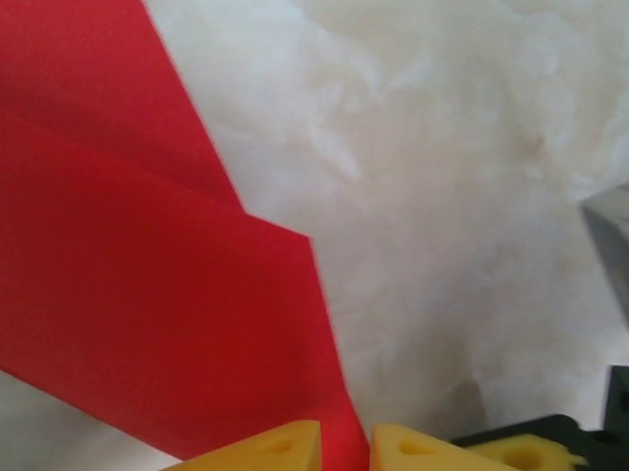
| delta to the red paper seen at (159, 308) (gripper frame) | left 1.6 in; up 0.7 in; forward 0.8 in |
